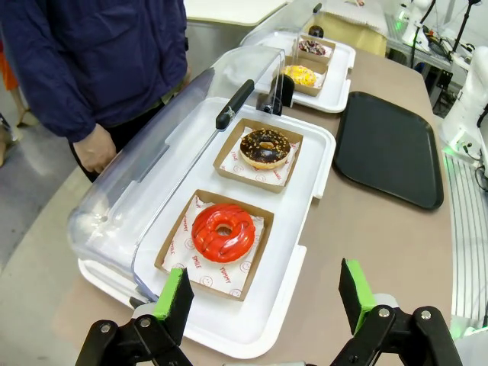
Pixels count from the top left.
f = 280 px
How wide is the red donut at 219,248 from the gripper's point of view (centimeters)? A rough figure will do. Number only.
Answer:
9
Jaw opening for the chocolate donut at 264,148 (centimeters)? A rough figure will do. Number only.
Answer:
9
Would you say the black tray at 385,152 or the white tray at 239,329 is farther from the camera?
Answer:
black tray
